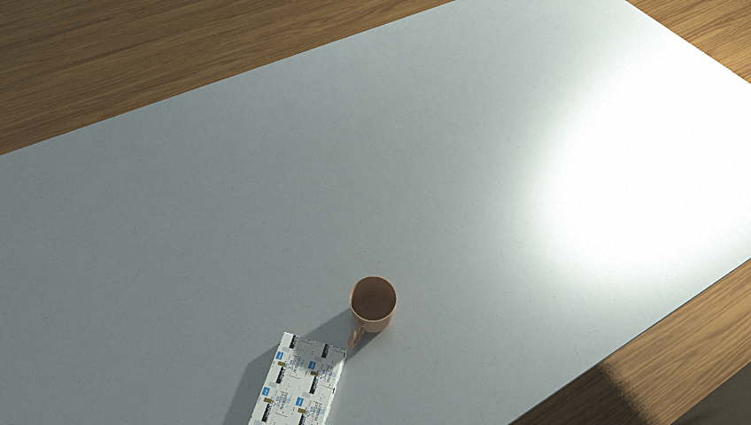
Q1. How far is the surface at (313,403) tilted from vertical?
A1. Roughly 90°.

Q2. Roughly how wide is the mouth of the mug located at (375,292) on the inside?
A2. Roughly 7 cm.

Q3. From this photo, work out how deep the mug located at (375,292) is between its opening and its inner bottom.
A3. Roughly 8 cm.

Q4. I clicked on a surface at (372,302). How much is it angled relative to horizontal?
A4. Roughly 0°.

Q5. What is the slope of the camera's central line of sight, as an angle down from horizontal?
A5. Roughly 58°.

